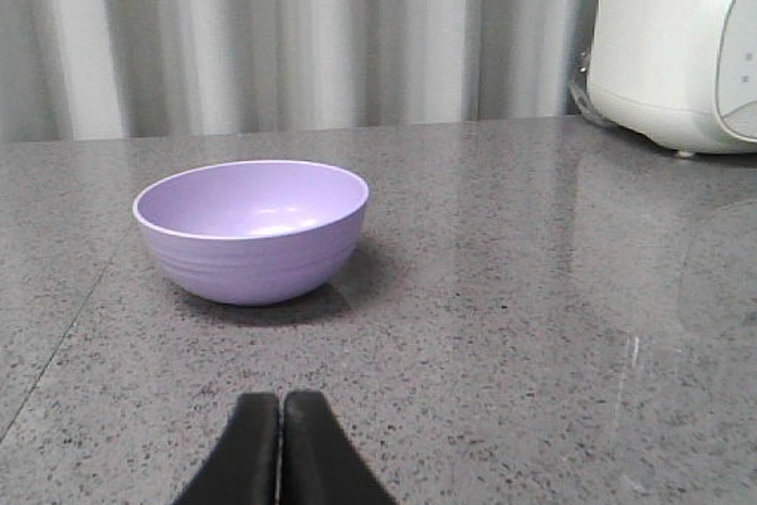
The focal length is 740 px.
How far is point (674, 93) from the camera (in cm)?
59.1
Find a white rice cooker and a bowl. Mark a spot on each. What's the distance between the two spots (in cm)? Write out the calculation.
White rice cooker: pixel (677, 45), depth ≈ 57.8 cm
Bowl: pixel (272, 248), depth ≈ 36.0 cm
Offset in the image plane ≈ 34.8 cm
Depth offset = 57.8 - 36.0 = 21.8 cm
Straight-line distance = √(offset in the image plane² + depth offset²) = √(34.8² + 21.8²) = 41.1 cm
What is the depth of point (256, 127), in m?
0.815
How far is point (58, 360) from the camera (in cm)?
37.5
